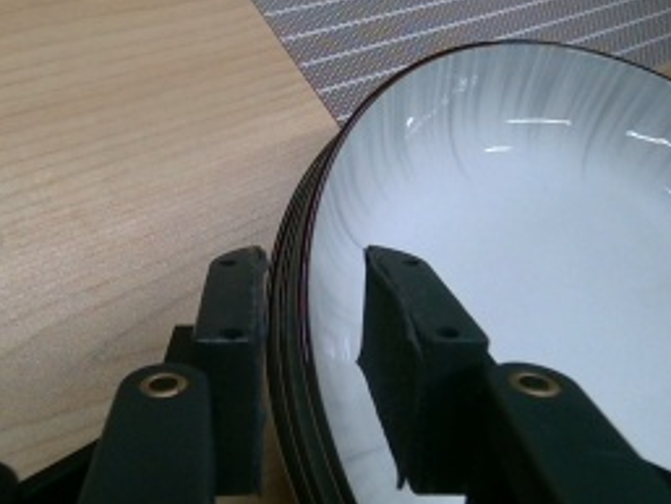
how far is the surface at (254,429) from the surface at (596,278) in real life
146 millimetres
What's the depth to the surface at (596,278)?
189 millimetres
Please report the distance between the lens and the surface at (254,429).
78 millimetres
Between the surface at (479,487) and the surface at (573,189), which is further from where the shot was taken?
the surface at (573,189)
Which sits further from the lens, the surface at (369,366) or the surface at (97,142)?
the surface at (97,142)
